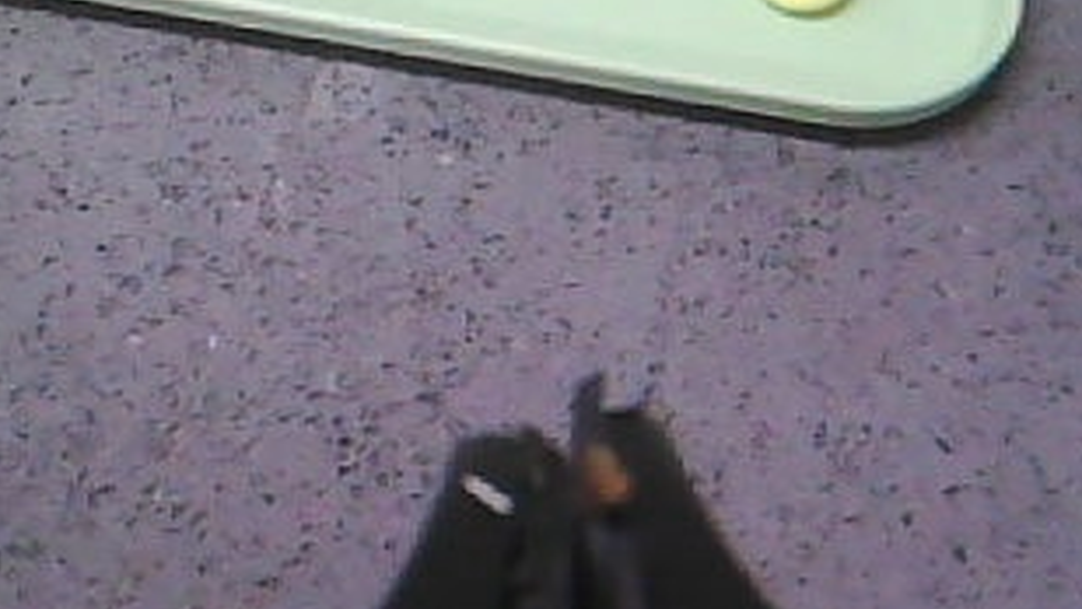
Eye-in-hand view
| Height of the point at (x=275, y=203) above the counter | 0 inches. |
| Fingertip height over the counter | 7 inches. |
